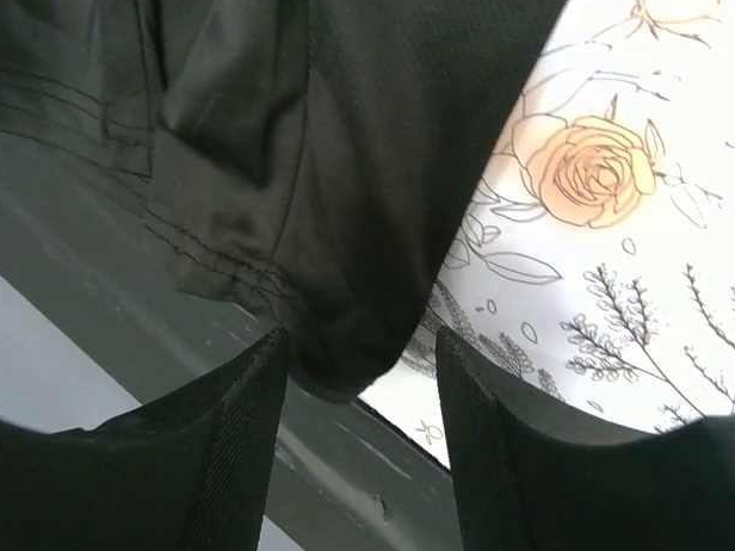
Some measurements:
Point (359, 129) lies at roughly 4.8 in from the camera.
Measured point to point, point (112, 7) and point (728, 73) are 6.8 in apart.
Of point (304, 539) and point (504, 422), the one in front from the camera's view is point (504, 422).
